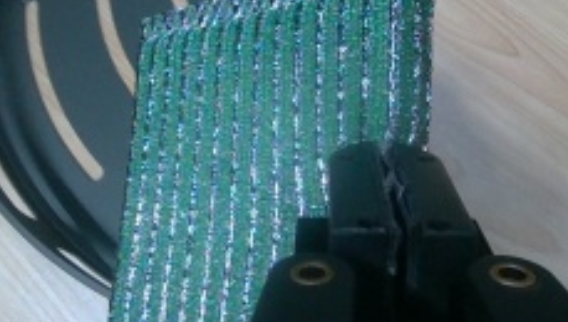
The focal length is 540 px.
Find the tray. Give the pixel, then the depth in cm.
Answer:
[28,30], 29.8 cm

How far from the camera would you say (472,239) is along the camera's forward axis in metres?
0.07

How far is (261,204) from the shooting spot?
13.9cm

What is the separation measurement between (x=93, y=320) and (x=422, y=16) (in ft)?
0.63

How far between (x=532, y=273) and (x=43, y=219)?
0.752 feet

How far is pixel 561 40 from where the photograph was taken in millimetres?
241

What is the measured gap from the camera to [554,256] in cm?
21.1

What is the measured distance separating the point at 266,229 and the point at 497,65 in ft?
0.53

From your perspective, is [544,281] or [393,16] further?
[393,16]

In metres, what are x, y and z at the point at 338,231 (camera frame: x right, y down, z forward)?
(0.008, 0.010, 0.079)

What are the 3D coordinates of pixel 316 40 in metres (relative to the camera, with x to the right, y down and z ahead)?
(0.009, -0.031, 0.140)

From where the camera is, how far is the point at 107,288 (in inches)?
8.20

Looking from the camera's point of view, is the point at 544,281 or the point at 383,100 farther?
the point at 383,100

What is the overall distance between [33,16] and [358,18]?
231mm

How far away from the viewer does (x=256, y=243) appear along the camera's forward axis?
13.6 cm

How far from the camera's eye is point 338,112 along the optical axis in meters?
0.13

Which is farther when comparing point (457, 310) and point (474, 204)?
point (474, 204)

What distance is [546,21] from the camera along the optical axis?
246 mm
